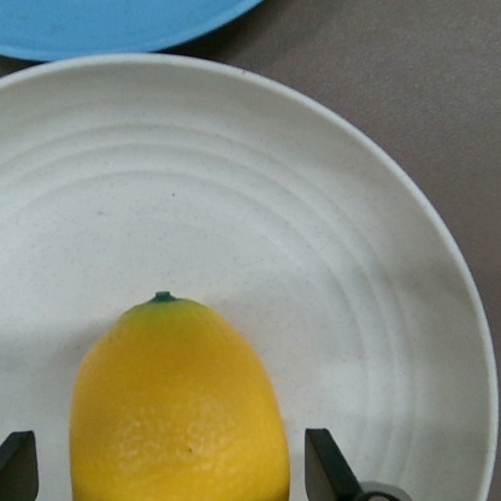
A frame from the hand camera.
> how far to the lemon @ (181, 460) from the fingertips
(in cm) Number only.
5.7
